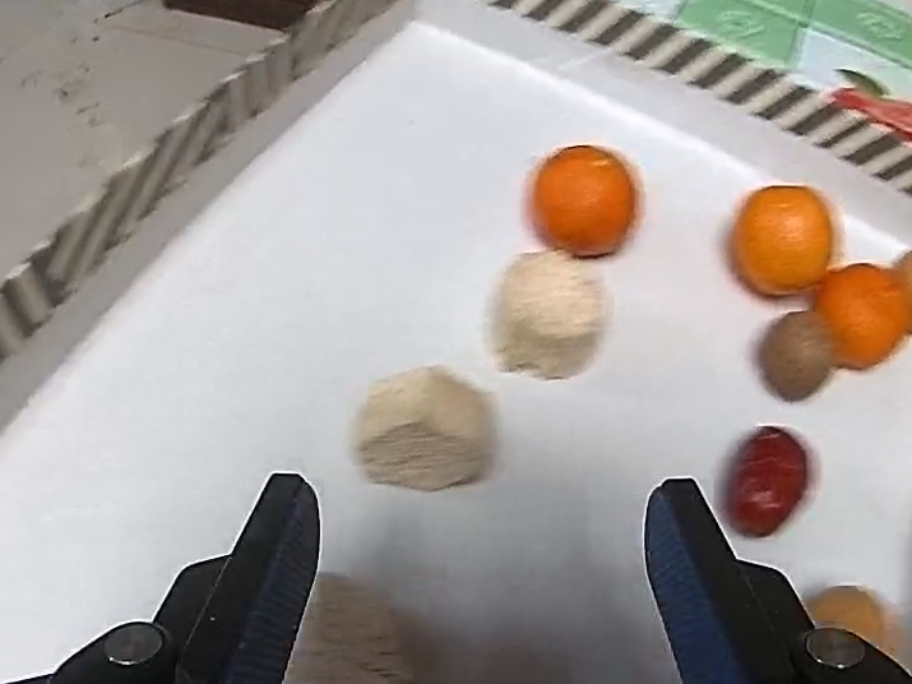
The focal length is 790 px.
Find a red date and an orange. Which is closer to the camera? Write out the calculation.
Red date: pixel (768, 476), depth ≈ 17.4 cm
Orange: pixel (782, 240), depth ≈ 20.9 cm
Depths: 17.4 < 20.9
Answer: red date
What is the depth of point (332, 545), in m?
0.169
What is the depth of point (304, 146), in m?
0.240
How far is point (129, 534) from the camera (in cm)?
16.1
